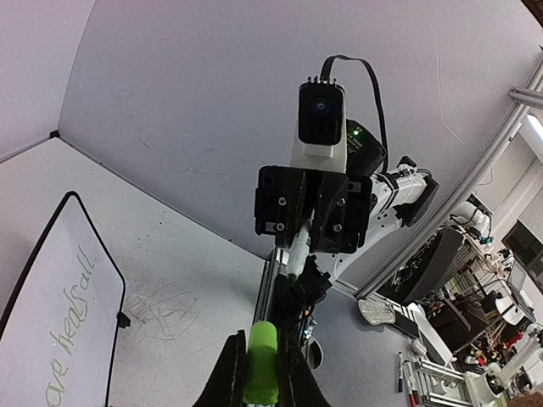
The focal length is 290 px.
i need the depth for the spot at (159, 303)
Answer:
Depth: 495mm.
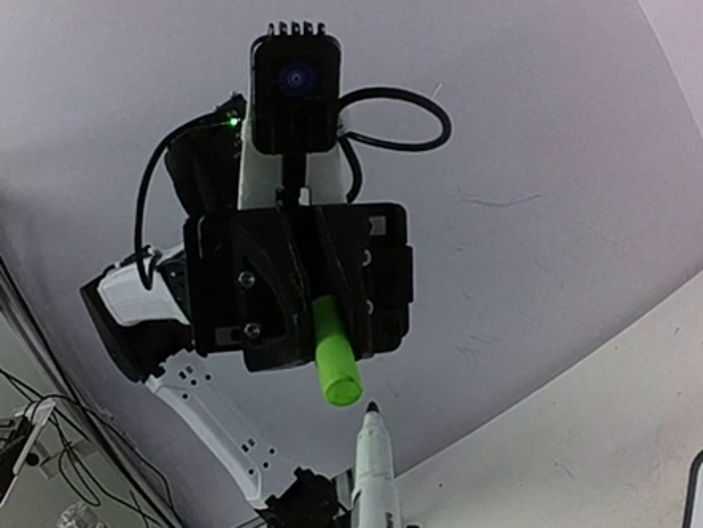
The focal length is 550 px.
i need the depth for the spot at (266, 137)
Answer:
Depth: 226mm.
